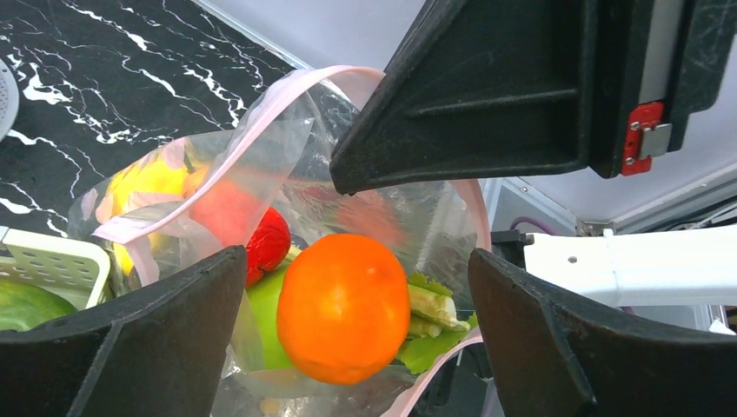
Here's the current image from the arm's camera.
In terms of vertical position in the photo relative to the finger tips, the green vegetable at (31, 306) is further down.
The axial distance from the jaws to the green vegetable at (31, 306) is 0.033 meters.
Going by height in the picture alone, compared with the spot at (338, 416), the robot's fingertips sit higher.
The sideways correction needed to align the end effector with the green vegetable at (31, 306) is 0.229 meters left.
